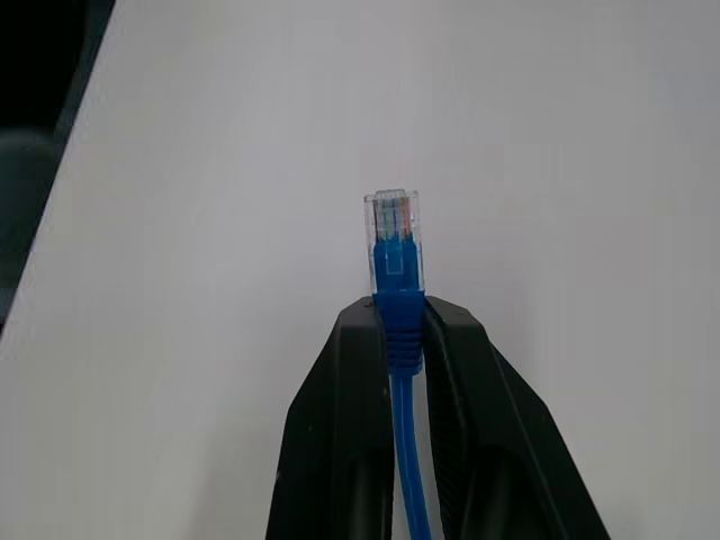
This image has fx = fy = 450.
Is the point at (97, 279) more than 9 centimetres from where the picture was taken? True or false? True
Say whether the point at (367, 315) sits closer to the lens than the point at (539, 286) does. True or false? True
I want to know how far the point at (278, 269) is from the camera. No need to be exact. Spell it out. Thirteen centimetres
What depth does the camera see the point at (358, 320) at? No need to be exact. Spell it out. Eight centimetres
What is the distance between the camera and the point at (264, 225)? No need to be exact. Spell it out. Fourteen centimetres
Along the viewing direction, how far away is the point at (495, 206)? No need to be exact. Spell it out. Fourteen centimetres
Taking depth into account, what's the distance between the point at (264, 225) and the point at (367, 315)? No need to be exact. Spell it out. Six centimetres
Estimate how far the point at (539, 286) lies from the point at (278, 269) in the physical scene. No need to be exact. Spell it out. Eight centimetres
